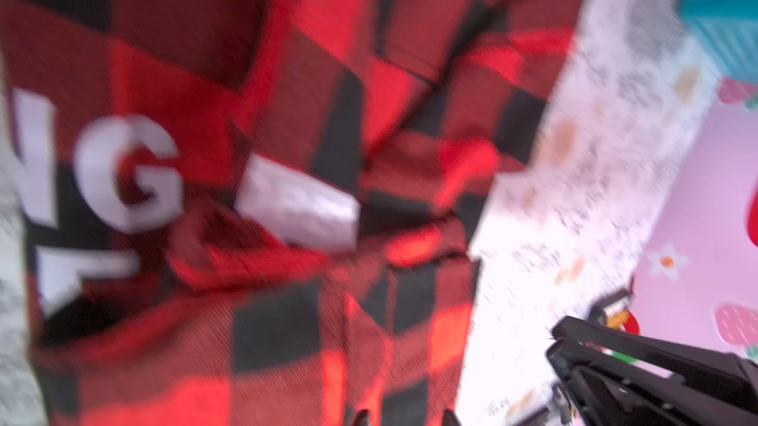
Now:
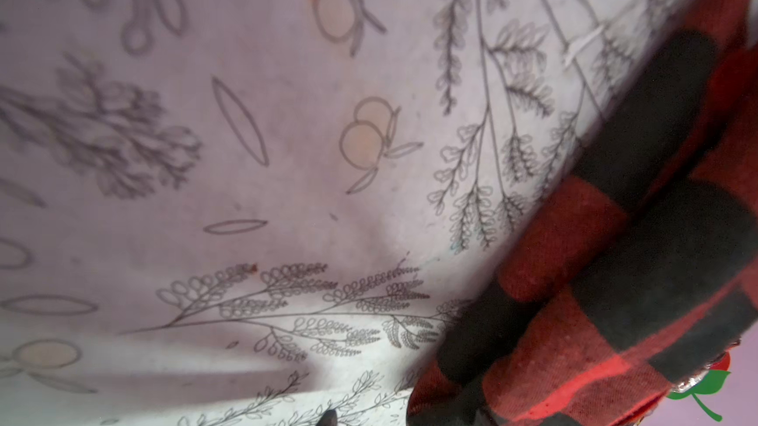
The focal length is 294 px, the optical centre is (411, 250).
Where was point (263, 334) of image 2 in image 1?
out of view
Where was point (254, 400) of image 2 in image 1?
out of view
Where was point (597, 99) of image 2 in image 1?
[28, 413]
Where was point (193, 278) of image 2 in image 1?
out of view
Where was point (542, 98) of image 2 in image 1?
out of view
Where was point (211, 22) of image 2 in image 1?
out of view
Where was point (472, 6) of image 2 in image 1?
out of view
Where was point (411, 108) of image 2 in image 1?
out of view
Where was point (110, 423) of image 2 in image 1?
out of view
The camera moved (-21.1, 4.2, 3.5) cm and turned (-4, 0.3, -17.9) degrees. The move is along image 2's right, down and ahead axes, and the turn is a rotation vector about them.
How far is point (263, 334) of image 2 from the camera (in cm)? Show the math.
Match in image 1: out of view, so can't triangulate
Depth ≈ 7.7 cm
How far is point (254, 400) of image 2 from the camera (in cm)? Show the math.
Match in image 1: out of view, so can't triangulate
Depth ≈ 9.1 cm
